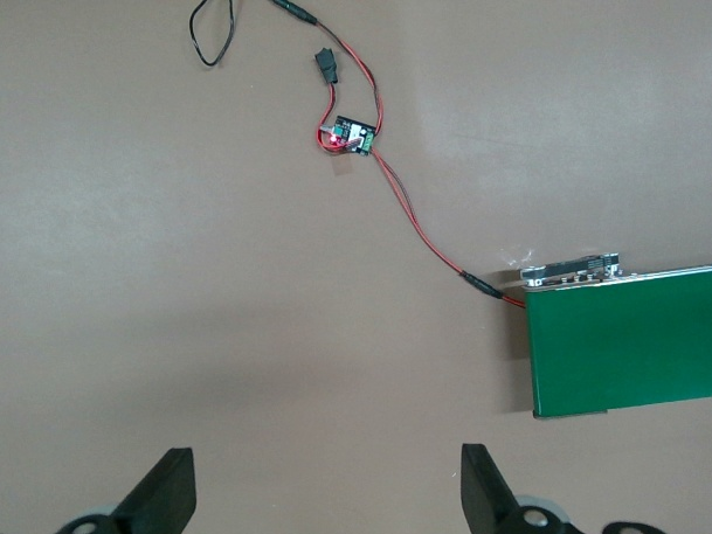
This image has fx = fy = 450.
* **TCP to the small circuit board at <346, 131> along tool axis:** 39.5 cm
